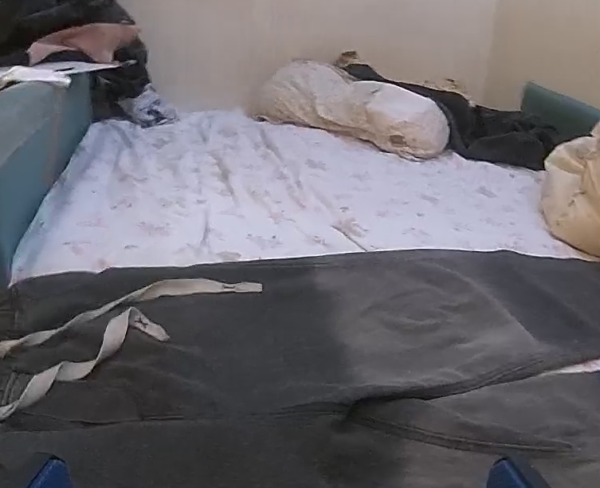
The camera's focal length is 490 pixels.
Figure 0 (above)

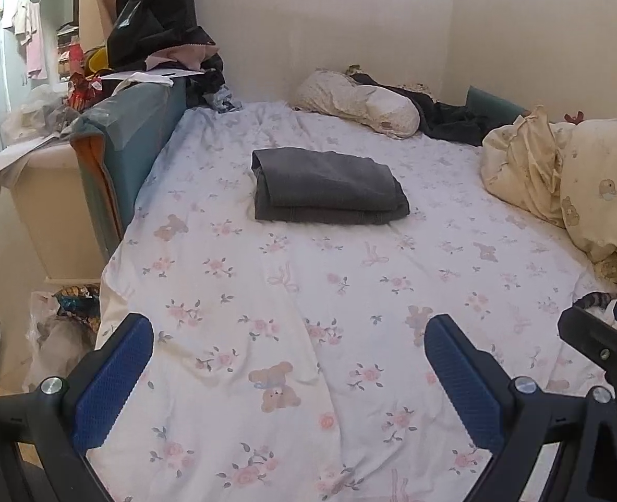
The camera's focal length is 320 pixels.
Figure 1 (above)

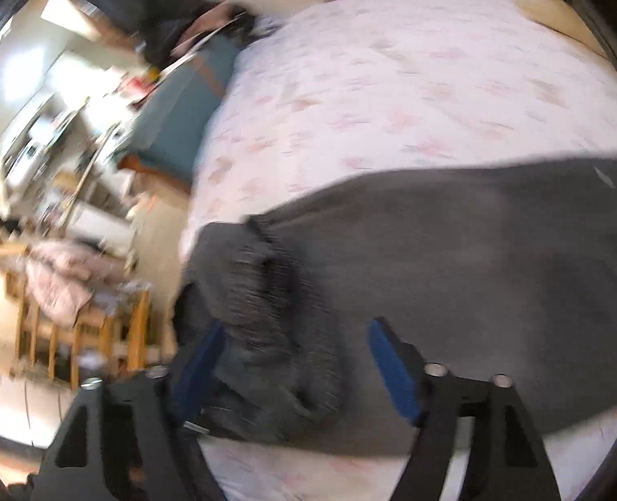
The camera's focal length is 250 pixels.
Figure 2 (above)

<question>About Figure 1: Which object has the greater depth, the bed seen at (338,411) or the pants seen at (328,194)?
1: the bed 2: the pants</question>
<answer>2</answer>
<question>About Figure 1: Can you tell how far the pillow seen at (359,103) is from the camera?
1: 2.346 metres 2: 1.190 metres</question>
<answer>2</answer>
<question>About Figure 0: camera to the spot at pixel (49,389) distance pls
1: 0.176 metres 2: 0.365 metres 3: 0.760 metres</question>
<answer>2</answer>
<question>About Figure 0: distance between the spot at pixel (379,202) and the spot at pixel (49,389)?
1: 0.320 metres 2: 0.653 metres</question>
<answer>2</answer>
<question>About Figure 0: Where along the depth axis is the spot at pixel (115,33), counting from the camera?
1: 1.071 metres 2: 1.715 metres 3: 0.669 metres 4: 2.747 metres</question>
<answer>1</answer>
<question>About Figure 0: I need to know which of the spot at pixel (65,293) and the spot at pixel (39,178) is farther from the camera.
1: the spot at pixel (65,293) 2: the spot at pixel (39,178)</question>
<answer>2</answer>
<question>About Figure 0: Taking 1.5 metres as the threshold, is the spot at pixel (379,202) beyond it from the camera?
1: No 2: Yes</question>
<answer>1</answer>
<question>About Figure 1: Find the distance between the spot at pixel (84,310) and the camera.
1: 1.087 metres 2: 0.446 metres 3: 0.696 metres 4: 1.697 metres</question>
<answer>3</answer>
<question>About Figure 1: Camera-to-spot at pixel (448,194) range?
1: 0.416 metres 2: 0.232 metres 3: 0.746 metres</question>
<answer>3</answer>
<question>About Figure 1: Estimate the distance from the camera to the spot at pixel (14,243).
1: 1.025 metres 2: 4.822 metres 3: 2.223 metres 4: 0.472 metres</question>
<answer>1</answer>
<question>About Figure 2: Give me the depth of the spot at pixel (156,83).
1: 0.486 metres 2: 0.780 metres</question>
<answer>2</answer>
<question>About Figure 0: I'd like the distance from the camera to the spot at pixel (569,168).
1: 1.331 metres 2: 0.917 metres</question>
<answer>2</answer>
